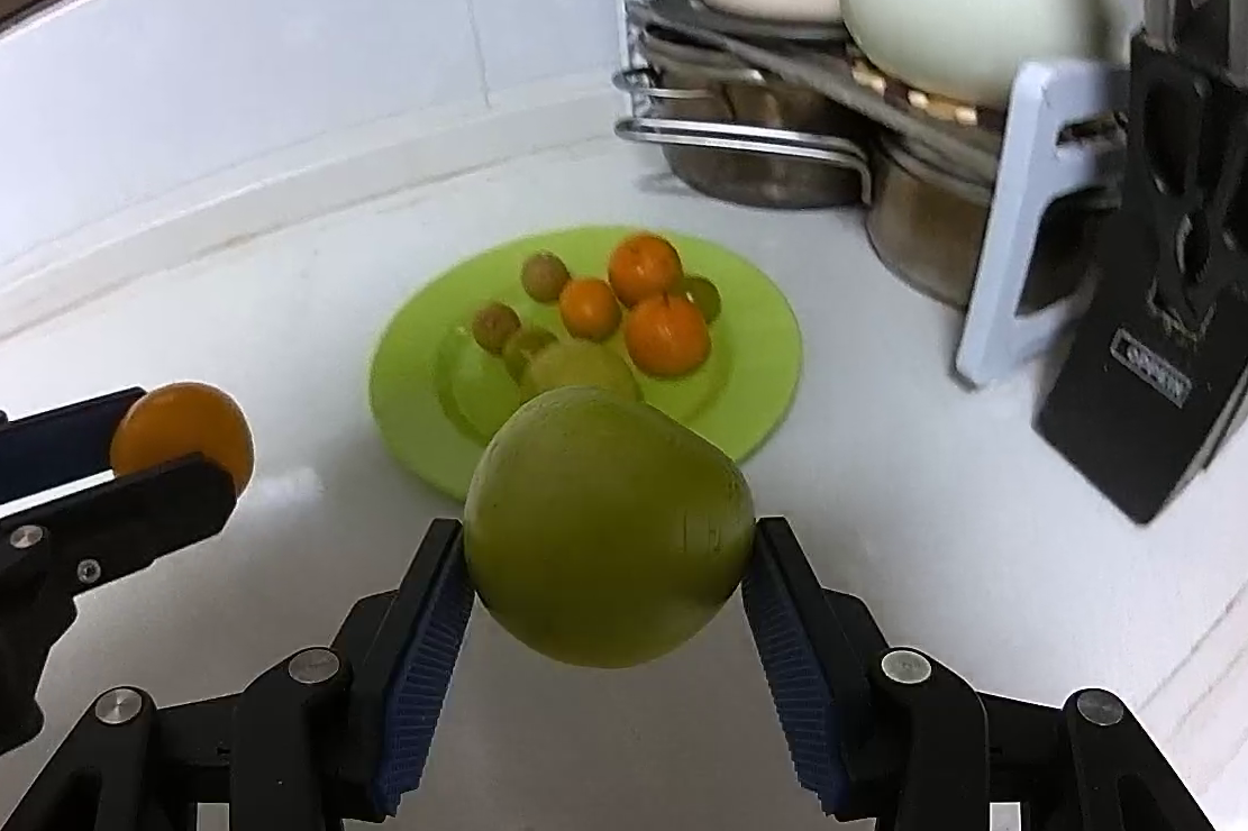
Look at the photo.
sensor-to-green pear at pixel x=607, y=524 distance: 10 cm
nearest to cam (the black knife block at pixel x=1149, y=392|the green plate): the black knife block
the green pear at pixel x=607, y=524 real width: 4 cm
